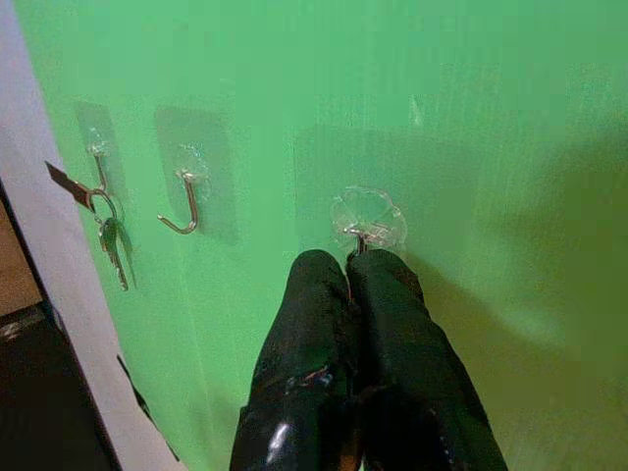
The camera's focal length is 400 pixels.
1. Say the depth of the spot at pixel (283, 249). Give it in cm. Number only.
14
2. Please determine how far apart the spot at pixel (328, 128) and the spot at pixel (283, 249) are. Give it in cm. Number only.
5
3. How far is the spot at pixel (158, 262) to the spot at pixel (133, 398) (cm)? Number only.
28
